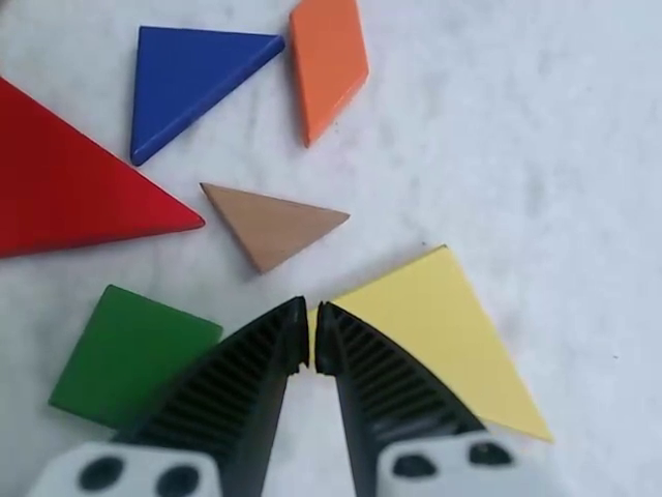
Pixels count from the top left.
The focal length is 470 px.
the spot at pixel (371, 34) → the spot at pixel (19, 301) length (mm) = 147
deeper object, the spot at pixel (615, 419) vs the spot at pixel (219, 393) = spot at pixel (615, 419)
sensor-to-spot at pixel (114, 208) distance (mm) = 140
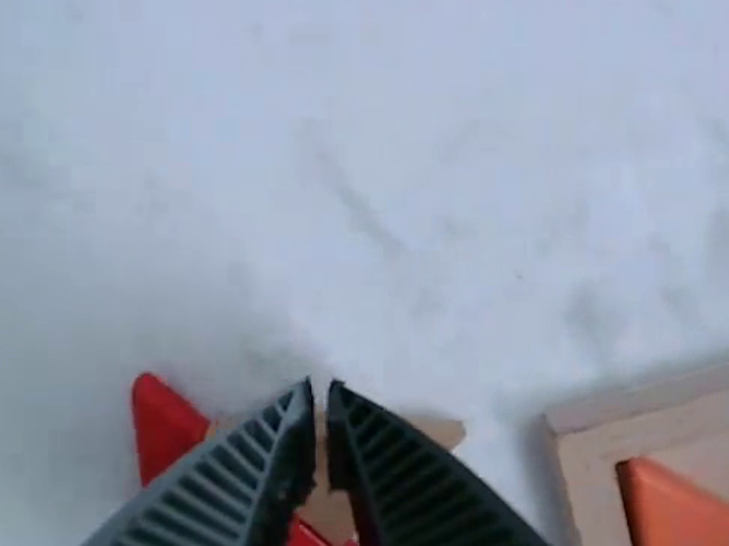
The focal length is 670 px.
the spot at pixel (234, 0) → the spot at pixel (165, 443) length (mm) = 83
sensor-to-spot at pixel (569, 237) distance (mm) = 124
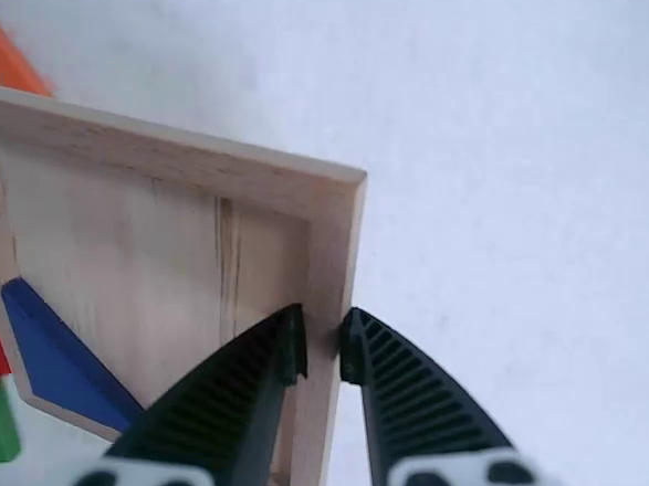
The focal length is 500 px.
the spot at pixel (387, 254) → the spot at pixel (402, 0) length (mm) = 89
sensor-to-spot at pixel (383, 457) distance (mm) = 82
